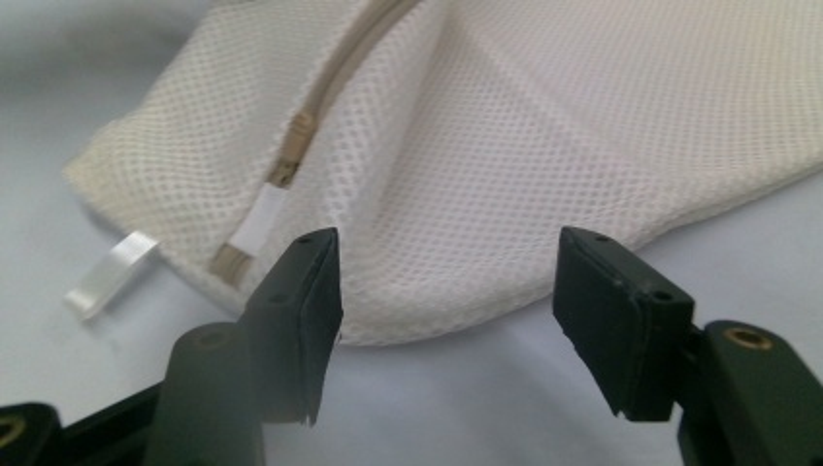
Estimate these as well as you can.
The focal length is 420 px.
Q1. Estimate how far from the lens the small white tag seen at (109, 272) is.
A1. approximately 155 millimetres

